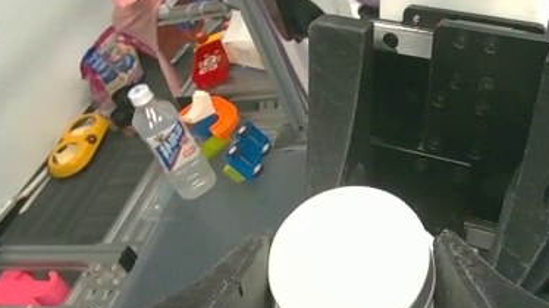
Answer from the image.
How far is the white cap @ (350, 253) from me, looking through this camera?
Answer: The z-distance from the camera to the white cap @ (350, 253) is 13.6 cm.
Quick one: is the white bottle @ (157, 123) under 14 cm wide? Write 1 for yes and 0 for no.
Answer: 1
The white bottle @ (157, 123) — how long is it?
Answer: The actual length of the white bottle @ (157, 123) is close to 19.8 cm.
